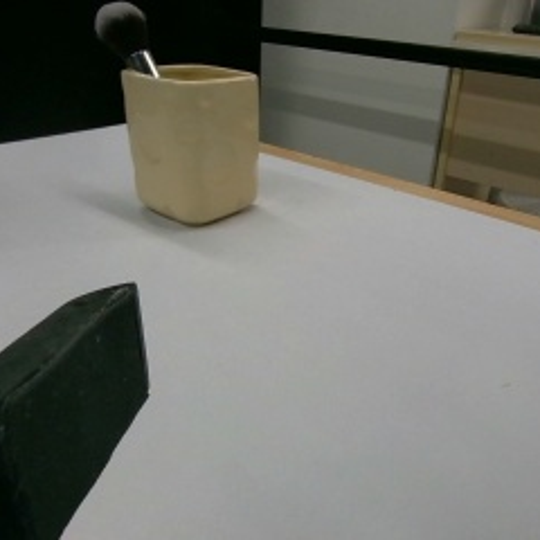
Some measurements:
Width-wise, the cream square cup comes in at 10 cm.
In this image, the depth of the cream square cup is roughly 35 cm.
